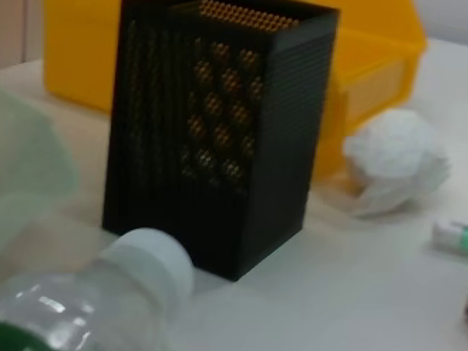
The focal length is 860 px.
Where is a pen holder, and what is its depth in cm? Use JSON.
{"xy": [221, 128], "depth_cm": 35.0}
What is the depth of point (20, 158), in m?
0.376
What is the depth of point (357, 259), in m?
0.391
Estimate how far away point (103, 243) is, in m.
0.384
